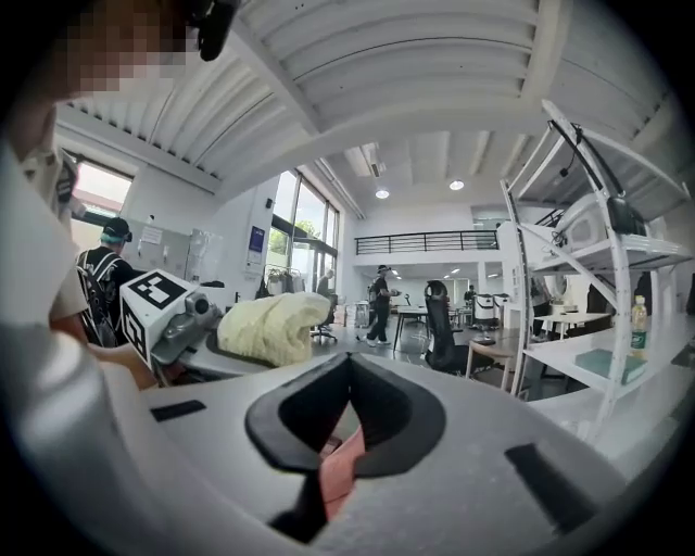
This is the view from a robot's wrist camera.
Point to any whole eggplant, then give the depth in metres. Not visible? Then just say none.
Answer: none
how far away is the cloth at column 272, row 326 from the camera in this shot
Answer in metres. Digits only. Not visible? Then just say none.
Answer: 0.13
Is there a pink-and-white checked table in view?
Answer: no
